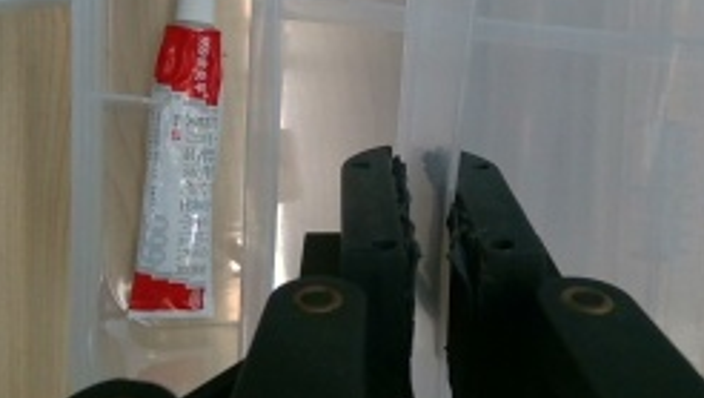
> What depth does the camera see the red-and-white tube seen at (x=176, y=167) at? (Unit: cm)
I'd estimate 23.8 cm.
> How long would a straight line from the spot at (x=373, y=230) to the red-and-white tube seen at (x=176, y=167) be? (Unit: cm)
Somewhere around 17.0 cm.
> what is distance of the spot at (x=61, y=233) to the camera
(Unit: cm)
Its depth is about 24.3 cm.
> Farther one, the spot at (x=18, y=282) or the spot at (x=241, y=307)?
I'd go with the spot at (x=241, y=307).
